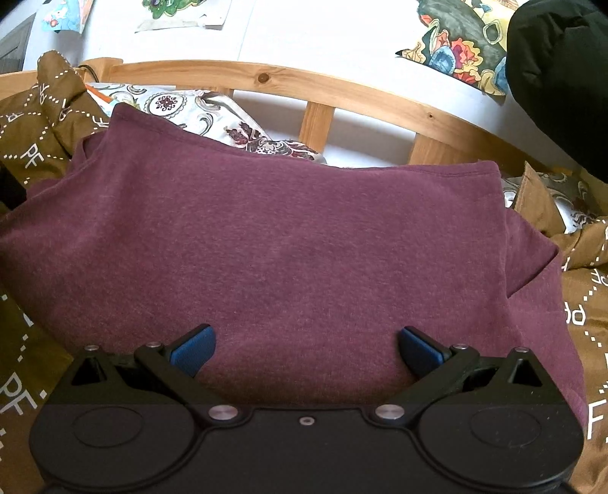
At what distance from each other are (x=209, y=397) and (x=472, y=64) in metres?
0.628

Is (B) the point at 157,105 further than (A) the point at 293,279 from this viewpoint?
Yes

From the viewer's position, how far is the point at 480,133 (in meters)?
0.386

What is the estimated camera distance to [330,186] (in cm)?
18.5

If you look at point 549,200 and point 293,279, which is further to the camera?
point 549,200

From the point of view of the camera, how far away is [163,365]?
0.241ft

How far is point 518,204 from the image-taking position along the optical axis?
0.213 m

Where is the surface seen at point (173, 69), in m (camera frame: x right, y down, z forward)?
(-0.260, -0.369, 0.408)

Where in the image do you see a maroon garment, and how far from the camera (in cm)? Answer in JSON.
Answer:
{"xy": [288, 243], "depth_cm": 15.3}

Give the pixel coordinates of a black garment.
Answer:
(559, 75)

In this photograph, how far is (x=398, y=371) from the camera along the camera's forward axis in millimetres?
115

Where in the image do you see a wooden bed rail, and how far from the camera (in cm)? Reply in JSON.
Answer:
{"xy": [323, 87], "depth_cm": 40.0}

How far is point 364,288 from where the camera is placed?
0.141m

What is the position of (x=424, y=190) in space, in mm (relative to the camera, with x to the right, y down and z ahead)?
(86, -53, 195)

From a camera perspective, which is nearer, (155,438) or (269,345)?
(155,438)

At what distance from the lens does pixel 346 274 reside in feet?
0.476

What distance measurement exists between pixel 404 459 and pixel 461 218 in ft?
0.594

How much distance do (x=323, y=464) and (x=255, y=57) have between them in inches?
23.69

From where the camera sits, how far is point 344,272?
0.146 meters

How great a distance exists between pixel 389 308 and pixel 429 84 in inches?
19.34
